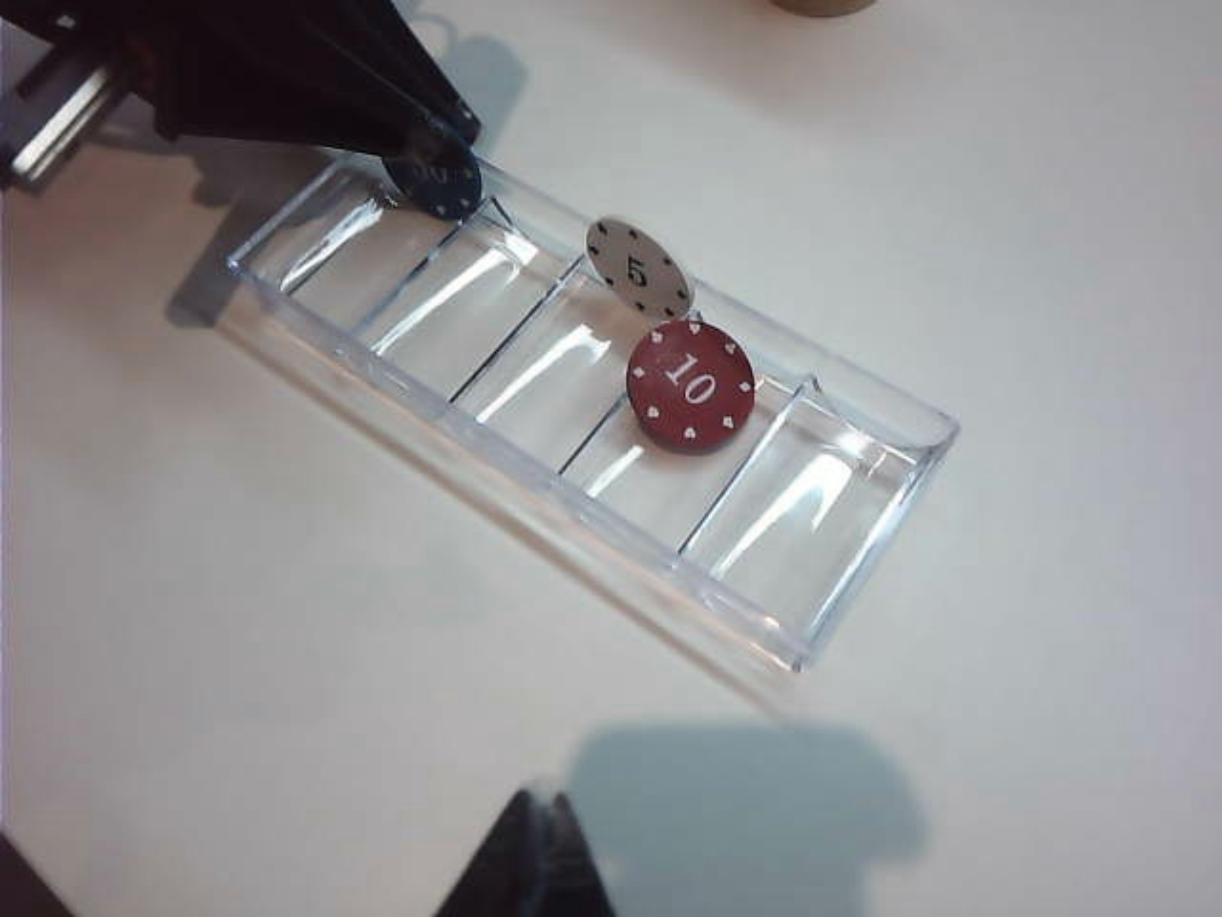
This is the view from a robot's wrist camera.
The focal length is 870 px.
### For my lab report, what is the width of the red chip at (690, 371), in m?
Approximately 0.038m.

